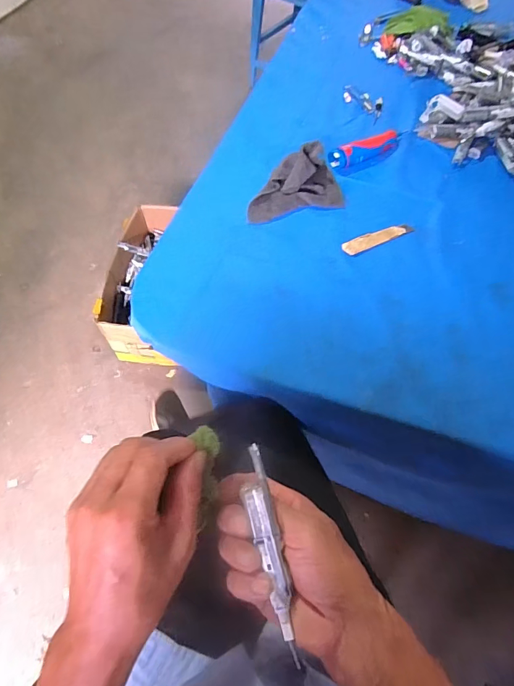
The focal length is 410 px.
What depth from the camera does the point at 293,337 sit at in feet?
1.677

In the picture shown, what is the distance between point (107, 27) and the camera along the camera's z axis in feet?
6.316

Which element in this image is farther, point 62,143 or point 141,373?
point 62,143

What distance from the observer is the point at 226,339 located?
513 millimetres

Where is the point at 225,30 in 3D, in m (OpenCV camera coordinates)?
(-0.158, -1.551, 2.023)

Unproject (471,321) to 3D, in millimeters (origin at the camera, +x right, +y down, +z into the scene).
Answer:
(273, -28, 520)

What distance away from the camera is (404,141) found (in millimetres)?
682

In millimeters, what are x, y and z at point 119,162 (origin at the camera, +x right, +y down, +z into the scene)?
(-532, -697, 1577)

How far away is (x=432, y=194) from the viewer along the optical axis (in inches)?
24.90

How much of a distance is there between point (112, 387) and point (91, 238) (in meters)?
0.603

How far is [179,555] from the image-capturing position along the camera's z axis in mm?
267

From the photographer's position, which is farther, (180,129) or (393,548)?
(180,129)

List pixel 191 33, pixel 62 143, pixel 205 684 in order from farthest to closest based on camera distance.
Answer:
pixel 191 33
pixel 62 143
pixel 205 684

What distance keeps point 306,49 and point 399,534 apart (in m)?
1.098

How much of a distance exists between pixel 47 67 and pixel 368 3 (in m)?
1.508

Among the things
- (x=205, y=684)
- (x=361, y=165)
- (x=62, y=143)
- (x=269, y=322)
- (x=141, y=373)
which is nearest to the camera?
(x=205, y=684)

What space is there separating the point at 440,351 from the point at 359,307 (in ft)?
0.368

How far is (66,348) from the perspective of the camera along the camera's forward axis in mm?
1200

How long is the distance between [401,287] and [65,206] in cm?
137.3

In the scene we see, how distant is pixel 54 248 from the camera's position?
1.431 m

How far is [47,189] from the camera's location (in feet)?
4.960

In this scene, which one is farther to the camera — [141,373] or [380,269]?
[141,373]

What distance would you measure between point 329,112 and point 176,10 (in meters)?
1.816
